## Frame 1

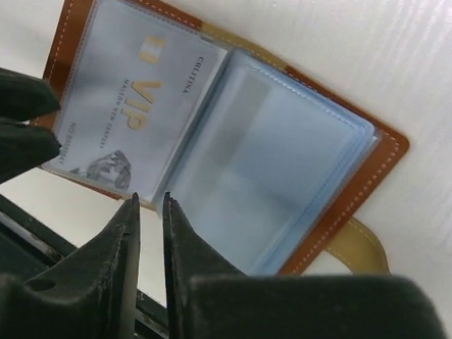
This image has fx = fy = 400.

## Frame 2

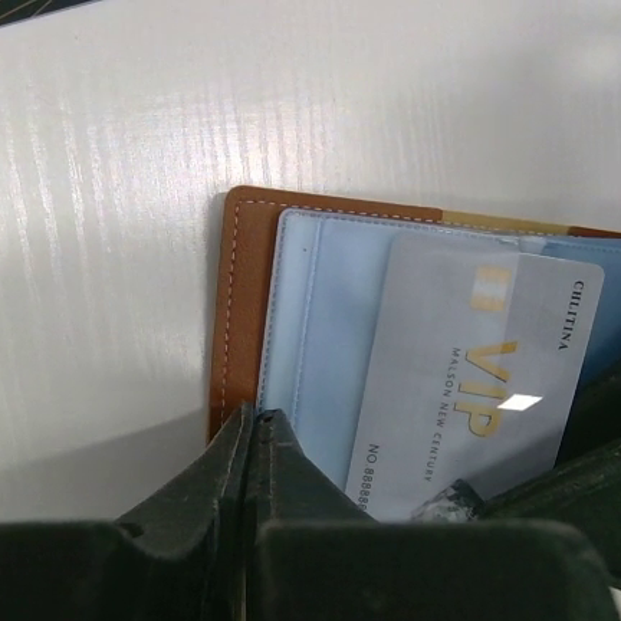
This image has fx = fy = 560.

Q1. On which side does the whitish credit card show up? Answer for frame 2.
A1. right

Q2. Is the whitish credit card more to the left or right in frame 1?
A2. left

